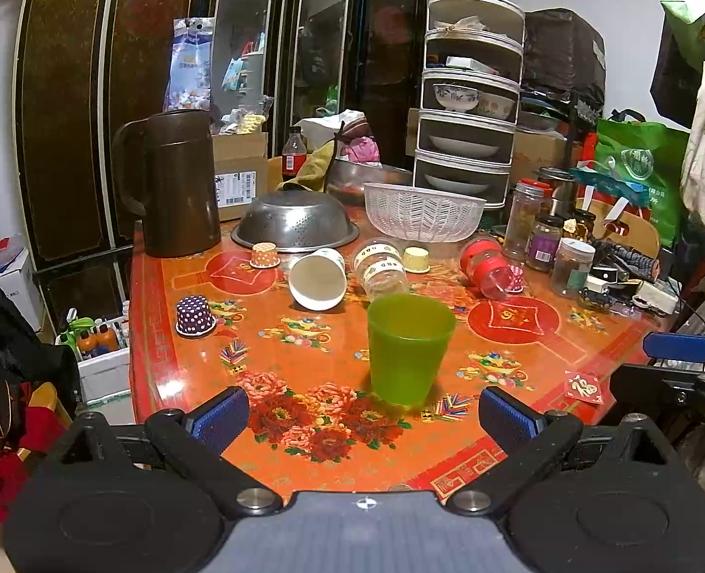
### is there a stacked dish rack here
Yes

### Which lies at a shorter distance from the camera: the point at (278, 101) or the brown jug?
brown jug

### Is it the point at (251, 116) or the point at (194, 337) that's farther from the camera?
point at (251, 116)

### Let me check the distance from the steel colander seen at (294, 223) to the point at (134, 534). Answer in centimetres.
62.0

